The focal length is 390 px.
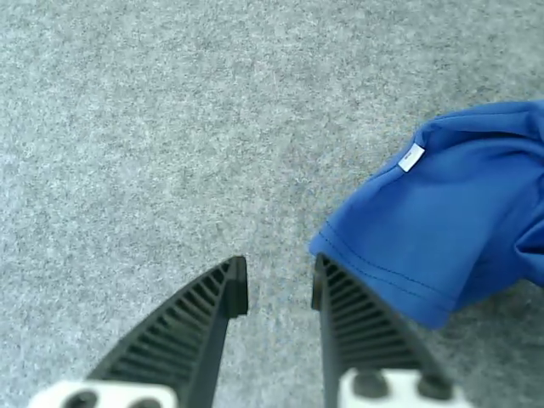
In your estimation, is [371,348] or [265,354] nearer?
[371,348]

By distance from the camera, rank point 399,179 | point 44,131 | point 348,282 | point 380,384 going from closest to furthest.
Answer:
point 380,384 → point 348,282 → point 399,179 → point 44,131

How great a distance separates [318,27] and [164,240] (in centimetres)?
15.2

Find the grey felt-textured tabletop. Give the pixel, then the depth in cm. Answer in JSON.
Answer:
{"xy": [154, 111], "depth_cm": 24.0}

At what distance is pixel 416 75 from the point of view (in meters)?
0.217

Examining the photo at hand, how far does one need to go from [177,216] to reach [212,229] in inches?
0.88

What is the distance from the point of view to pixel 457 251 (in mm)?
160

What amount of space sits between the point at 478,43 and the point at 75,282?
0.262 m

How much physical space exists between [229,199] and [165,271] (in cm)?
5.4

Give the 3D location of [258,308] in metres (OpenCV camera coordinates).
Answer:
(-0.003, 0.057, 0.203)

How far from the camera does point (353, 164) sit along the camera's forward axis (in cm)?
21.4

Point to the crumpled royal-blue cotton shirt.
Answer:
[442, 230]

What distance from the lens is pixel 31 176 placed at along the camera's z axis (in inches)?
9.36

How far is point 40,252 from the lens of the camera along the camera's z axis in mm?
228

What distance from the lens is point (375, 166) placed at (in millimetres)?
211

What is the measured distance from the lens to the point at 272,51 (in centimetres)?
23.1

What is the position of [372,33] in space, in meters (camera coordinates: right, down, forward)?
(0.061, -0.095, 0.220)

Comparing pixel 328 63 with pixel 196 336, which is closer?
pixel 196 336

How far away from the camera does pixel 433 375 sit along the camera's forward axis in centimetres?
7.7

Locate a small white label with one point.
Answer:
(412, 156)
